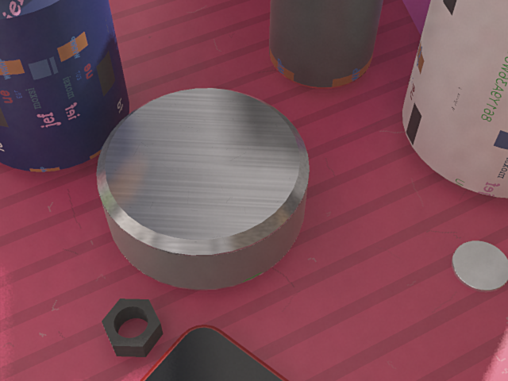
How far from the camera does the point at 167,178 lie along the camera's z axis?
0.863 feet

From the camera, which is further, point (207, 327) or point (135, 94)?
point (135, 94)

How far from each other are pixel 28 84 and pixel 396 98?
6.91 inches

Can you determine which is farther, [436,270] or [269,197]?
[436,270]

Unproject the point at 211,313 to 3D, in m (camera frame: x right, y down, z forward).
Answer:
(-0.017, 0.049, 0.268)

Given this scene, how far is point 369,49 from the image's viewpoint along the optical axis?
12.98 inches

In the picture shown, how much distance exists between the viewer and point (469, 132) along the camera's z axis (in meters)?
0.274

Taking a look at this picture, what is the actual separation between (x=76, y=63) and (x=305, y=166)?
0.098 metres

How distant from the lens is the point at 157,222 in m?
0.251

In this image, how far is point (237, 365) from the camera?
0.247m

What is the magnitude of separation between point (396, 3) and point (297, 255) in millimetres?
175

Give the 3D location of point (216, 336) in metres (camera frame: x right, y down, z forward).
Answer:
(-0.014, 0.054, 0.253)

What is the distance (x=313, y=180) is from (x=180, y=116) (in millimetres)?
68

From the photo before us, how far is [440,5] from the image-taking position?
25.9 cm

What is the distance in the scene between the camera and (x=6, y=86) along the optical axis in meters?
0.259

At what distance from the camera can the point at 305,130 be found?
1.065ft

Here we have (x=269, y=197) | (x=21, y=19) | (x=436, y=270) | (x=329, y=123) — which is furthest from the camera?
(x=329, y=123)
